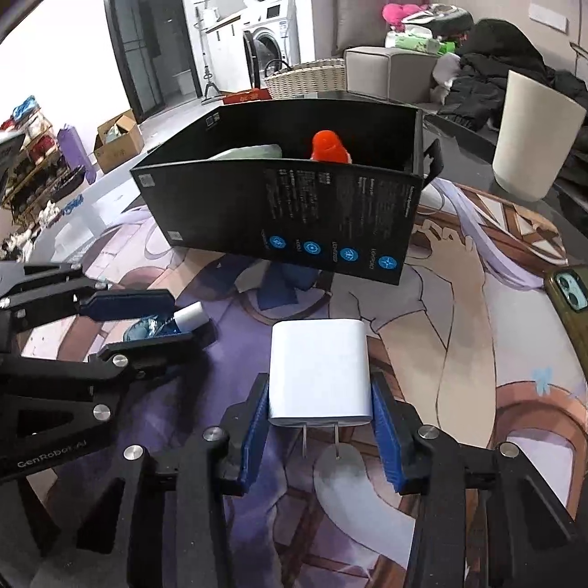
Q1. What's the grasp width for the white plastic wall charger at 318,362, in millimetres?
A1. 40 mm

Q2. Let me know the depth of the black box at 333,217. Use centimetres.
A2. 13.7 cm

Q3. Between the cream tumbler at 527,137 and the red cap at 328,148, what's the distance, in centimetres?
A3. 22.4 cm

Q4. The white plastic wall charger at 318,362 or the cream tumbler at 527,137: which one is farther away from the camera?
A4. the cream tumbler

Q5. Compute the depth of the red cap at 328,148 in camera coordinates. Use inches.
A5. 3.9 in

